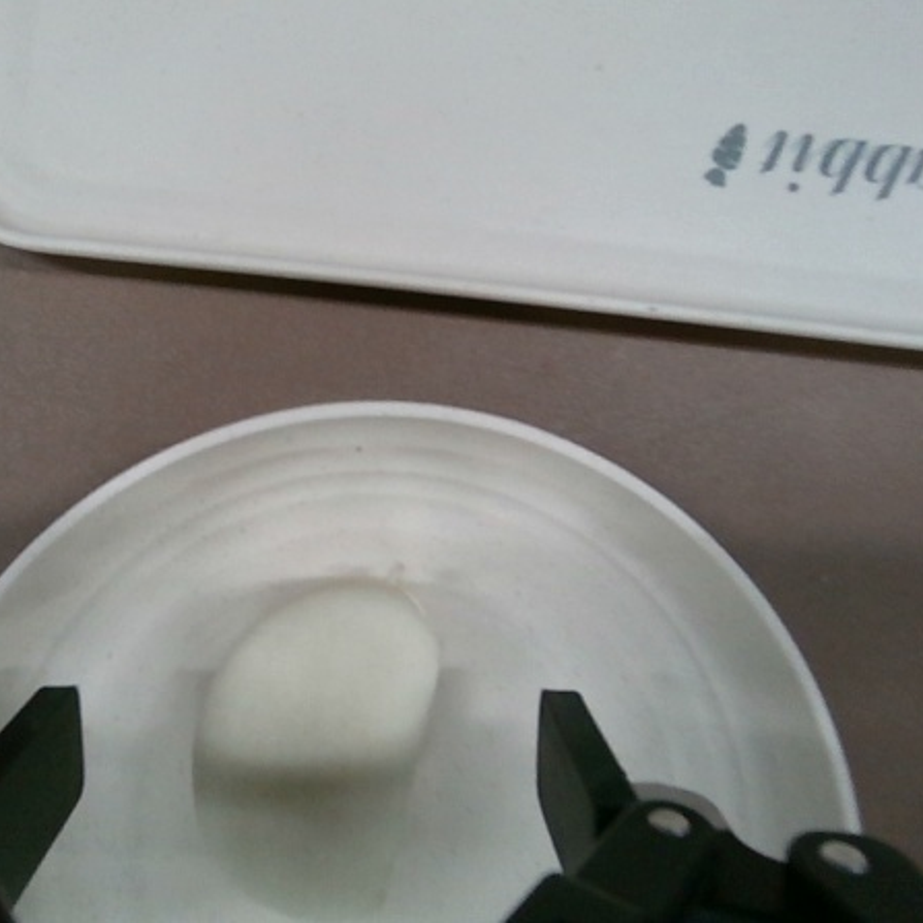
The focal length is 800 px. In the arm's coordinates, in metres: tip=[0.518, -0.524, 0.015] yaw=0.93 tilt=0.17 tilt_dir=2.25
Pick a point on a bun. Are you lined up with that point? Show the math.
Bun: at (316, 682)
Spot straight below the gripper: (310, 728)
Error right in the image ≈ 0.001 m
Error up in the image ≈ 0.010 m
Image right, in the arm's axes = (cos(yaw), sin(yaw)) = (cos(0.93), sin(0.93)) = (0.598, 0.802)
Image up, in the arm's axes = (-sin(yaw), cos(yaw)) = (-0.802, 0.598)
Move = error right · image right + error up · image up = 0.001 · (0.598, 0.802) + 0.010 · (-0.802, 0.598) = (-0.007, 0.007) m
Target = tip + move = (0.518, -0.524) + (-0.007, 0.007) = (0.511, -0.517) m
Length of the move = √((-0.007)² + 0.007²) = 0.010 m
Lined up (within 0.02 m)? 0.010 < 0.02, so yes
